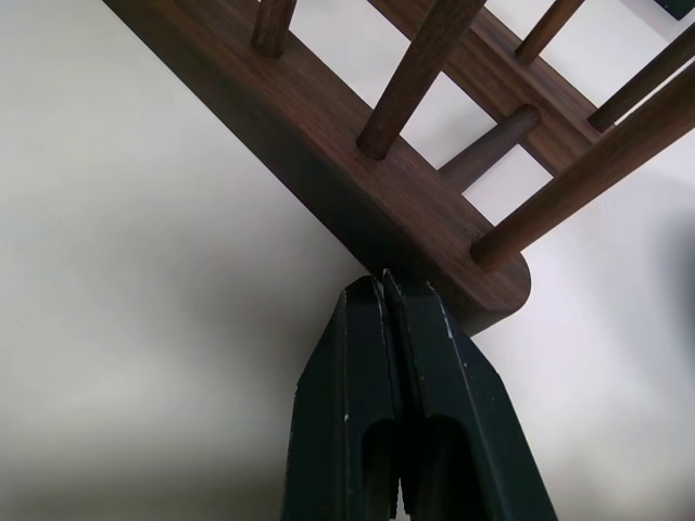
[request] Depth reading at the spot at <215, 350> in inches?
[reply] About 3.5 inches
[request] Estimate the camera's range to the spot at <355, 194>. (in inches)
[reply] About 3.8 inches
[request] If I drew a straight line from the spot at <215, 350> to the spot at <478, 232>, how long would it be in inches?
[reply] About 2.5 inches
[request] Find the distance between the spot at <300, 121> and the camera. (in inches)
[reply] About 4.0 inches
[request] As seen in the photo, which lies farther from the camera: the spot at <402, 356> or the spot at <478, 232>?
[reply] The spot at <478, 232>
